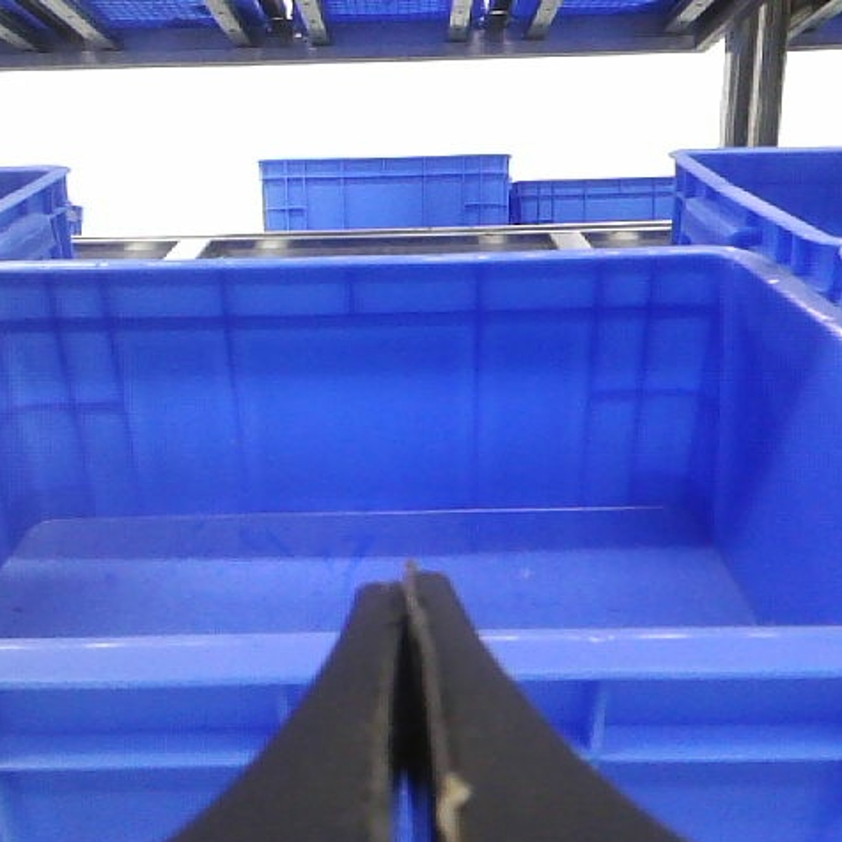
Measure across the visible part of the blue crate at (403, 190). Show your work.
True span ≈ 41.8 cm
Opposite edges: (263, 196), (508, 189)
Span in the image = √((508 − 263)² + (196 − 189)²) = 245 px
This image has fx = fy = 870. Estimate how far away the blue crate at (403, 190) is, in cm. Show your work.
Distance from the camera = focal length × true span / span in the image = 870 × 41.8 / 245 = 148.4 cm
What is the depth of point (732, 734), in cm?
19.7
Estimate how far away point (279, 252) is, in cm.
114.2
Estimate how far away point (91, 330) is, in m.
0.48
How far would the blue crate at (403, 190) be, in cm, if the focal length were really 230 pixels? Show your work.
Distance from the camera = focal length × true span / span in the image = 230 × 41.8 / 245 = 39.2 cm
